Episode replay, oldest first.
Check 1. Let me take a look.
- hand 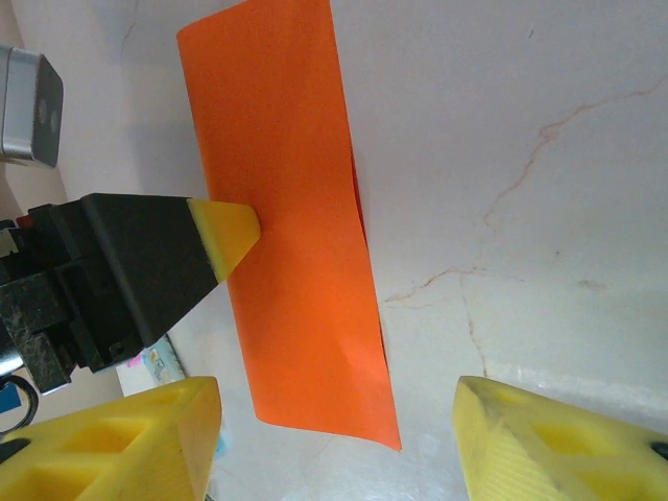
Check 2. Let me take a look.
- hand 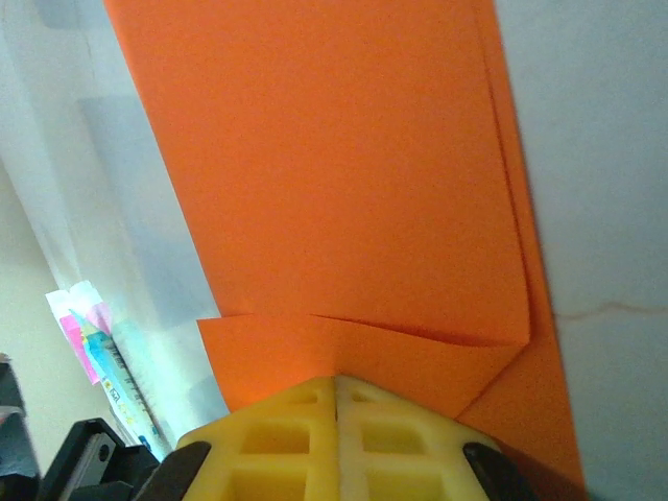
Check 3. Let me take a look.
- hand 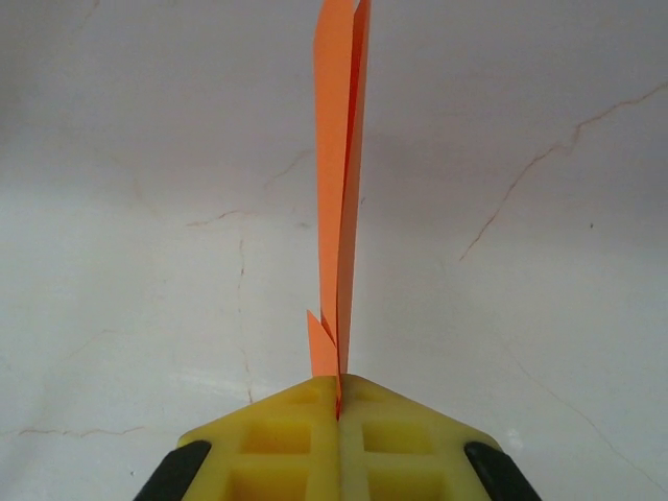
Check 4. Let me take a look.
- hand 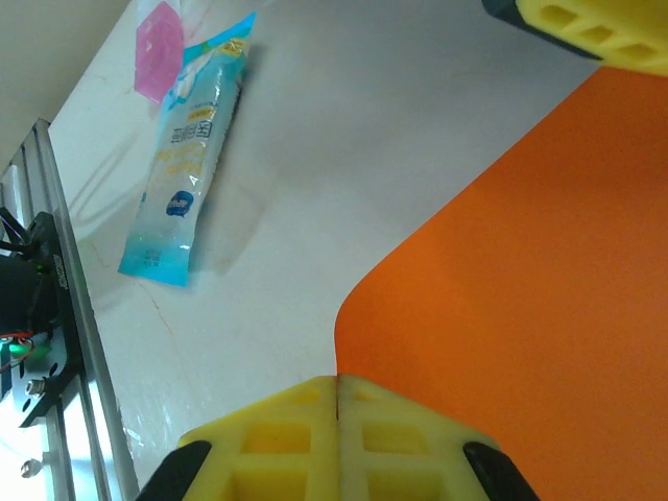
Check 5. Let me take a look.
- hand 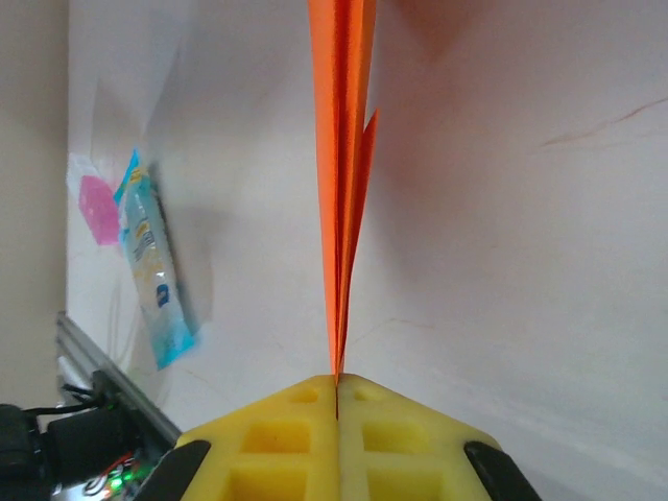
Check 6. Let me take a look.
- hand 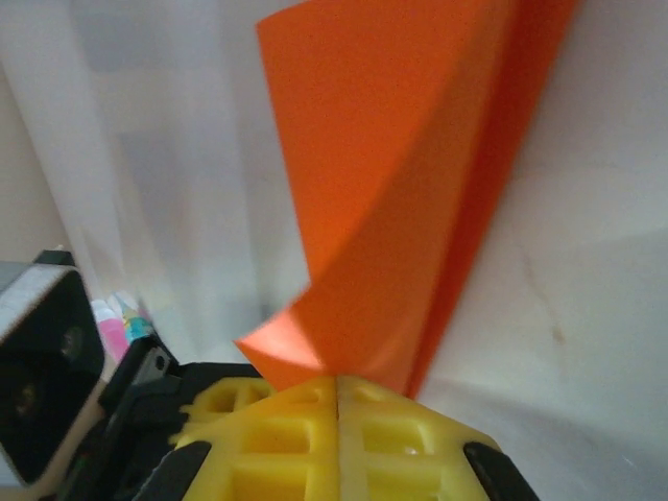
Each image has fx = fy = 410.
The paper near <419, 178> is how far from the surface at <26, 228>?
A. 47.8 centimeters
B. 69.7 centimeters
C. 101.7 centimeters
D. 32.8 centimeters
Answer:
B
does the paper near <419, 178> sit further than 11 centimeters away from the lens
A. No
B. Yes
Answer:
A
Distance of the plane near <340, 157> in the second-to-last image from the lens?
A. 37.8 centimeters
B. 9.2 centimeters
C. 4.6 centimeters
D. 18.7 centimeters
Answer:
B
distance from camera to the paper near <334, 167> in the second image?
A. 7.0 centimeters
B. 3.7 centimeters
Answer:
A
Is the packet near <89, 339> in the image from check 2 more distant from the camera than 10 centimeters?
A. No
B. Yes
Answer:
B
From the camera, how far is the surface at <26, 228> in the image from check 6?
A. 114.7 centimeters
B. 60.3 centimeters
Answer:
B
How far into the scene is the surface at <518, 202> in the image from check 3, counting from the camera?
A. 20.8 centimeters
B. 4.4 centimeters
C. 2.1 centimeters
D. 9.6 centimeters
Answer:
A
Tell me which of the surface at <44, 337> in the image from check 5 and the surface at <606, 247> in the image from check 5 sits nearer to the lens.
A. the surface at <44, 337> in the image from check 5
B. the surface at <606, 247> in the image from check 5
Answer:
B
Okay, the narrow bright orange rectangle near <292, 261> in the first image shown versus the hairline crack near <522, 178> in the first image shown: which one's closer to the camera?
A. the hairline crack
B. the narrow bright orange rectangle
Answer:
A
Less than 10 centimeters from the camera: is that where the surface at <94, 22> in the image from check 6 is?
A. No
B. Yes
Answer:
A
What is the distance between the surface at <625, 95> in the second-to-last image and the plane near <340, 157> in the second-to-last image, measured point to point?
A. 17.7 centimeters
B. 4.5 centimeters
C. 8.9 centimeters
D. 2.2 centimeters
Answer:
C
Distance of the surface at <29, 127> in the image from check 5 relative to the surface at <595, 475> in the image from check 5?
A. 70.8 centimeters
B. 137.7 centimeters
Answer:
A
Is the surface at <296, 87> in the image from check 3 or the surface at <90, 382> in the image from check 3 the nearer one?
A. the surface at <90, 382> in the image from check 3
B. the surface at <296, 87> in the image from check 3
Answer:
B
